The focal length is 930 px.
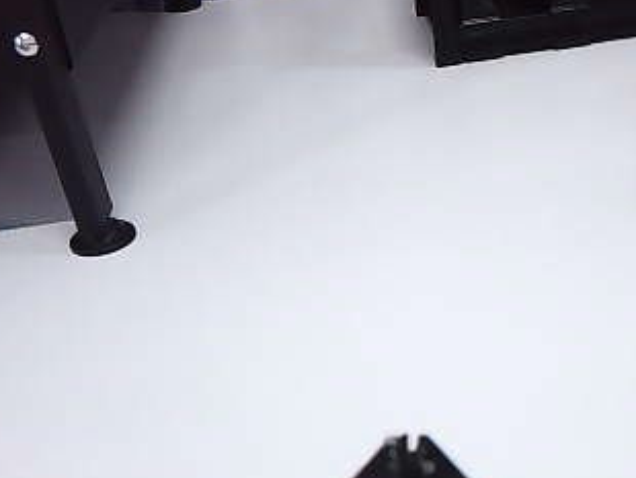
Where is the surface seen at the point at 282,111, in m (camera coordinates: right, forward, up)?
(-0.020, 0.543, 0.073)

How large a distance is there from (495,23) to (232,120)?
169 mm

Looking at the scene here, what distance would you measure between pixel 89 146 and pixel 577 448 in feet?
0.803

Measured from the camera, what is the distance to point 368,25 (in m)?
0.658

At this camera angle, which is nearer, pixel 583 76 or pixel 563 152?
pixel 563 152

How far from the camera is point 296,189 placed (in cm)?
45.4

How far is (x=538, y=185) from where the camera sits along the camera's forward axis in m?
0.419

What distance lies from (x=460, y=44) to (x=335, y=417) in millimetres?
328

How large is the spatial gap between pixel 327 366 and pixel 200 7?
0.505 metres

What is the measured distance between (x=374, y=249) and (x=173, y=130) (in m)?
0.193

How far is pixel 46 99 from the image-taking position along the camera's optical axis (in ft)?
1.261

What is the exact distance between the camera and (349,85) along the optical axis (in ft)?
1.850

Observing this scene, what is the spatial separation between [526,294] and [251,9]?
456 mm

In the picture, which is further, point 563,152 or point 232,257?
point 563,152

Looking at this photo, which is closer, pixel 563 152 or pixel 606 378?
pixel 606 378

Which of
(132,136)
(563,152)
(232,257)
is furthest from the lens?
(132,136)

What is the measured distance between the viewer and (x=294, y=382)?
1.058 ft

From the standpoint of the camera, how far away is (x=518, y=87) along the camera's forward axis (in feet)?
1.712

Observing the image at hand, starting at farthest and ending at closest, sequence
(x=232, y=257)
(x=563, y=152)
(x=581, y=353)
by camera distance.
(x=563, y=152)
(x=232, y=257)
(x=581, y=353)

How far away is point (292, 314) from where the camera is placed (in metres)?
0.359

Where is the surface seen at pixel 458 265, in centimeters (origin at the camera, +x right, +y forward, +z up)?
(5.7, 37.1, -1.1)

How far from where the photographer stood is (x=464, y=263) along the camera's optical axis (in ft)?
1.221

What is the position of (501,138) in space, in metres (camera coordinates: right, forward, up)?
(0.093, 0.468, 0.051)
